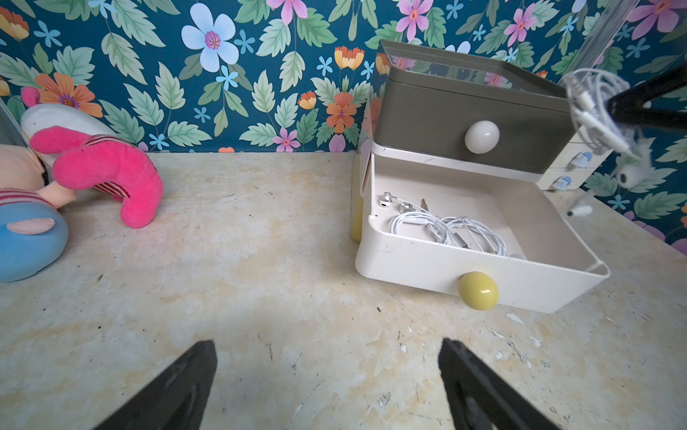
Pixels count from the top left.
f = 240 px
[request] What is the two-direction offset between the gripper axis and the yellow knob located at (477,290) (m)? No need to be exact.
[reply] Right 0.12 metres, then down 0.05 metres.
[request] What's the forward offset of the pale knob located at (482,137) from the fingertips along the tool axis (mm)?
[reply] 172 millimetres.
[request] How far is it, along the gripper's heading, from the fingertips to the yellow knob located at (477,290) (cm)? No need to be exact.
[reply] 8 centimetres.
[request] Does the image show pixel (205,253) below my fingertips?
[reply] Nope.
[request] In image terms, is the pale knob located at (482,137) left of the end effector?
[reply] Nope.
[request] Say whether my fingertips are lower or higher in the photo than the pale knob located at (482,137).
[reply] Lower.
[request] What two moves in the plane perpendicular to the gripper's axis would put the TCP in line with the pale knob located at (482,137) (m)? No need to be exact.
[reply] Right 0.14 metres, then up 0.05 metres.
